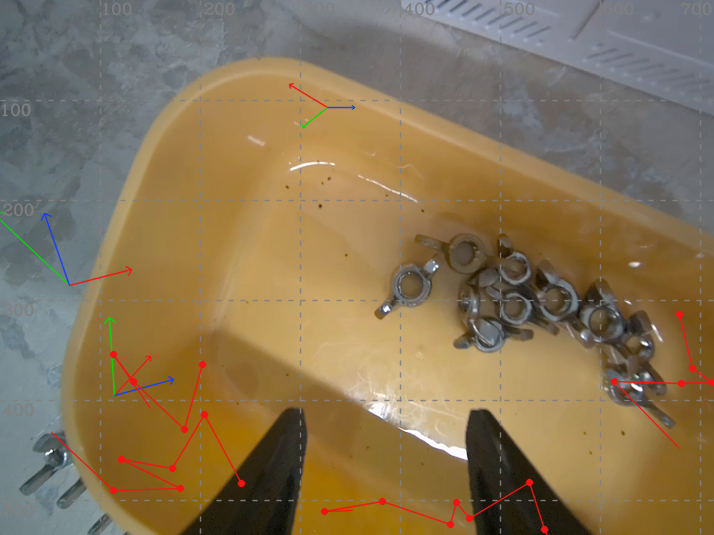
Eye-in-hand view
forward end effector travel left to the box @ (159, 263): 2.1 in
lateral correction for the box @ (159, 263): Left
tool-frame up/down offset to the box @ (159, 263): 0.9 in up
